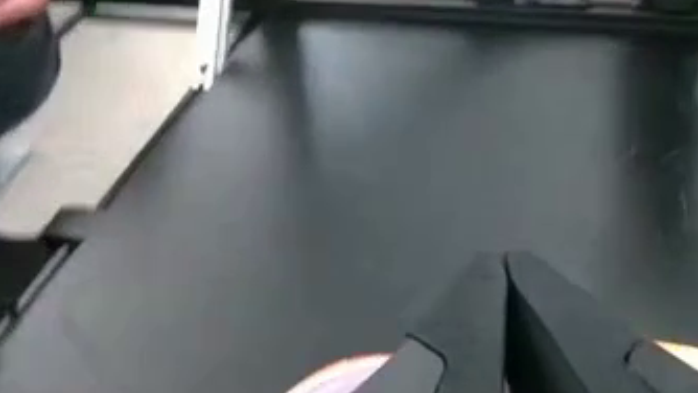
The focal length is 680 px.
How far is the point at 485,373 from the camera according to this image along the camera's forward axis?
6.6 cm

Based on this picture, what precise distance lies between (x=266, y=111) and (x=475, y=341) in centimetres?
47.8

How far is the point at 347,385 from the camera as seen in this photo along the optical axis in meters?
0.252

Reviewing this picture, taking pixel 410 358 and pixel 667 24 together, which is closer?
pixel 410 358

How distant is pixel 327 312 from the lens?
1.302 feet

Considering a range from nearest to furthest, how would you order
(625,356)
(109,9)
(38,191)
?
(625,356) → (38,191) → (109,9)

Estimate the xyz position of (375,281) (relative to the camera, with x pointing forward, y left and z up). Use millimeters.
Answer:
(403, -17, -49)

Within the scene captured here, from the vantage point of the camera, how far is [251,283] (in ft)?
1.394

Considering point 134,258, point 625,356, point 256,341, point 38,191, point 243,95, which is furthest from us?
point 38,191

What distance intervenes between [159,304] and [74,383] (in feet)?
0.201

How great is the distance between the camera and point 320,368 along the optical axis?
0.373 m

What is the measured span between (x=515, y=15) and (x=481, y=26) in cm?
2.9

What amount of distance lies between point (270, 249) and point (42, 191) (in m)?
0.275

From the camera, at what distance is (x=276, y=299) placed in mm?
411

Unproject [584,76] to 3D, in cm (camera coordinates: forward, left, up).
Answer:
(48.1, -17.4, 8.9)

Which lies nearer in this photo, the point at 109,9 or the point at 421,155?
the point at 421,155

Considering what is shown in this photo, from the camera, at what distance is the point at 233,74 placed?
1.916 feet

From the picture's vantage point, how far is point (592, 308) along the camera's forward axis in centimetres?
8.0

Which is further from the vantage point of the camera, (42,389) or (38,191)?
(38,191)

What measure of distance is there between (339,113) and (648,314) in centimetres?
26.7

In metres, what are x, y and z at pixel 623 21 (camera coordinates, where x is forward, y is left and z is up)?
(0.500, -0.213, 0.135)

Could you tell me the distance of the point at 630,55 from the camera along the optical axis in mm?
483

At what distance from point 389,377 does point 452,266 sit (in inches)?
13.21
